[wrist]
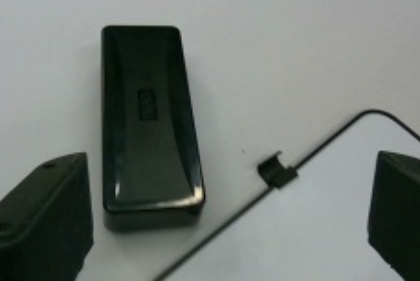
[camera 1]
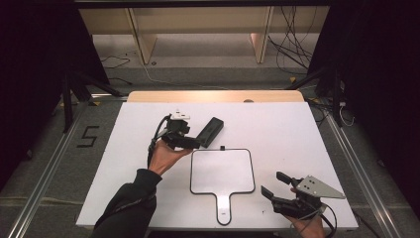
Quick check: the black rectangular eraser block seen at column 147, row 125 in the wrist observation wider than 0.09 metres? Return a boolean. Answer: False
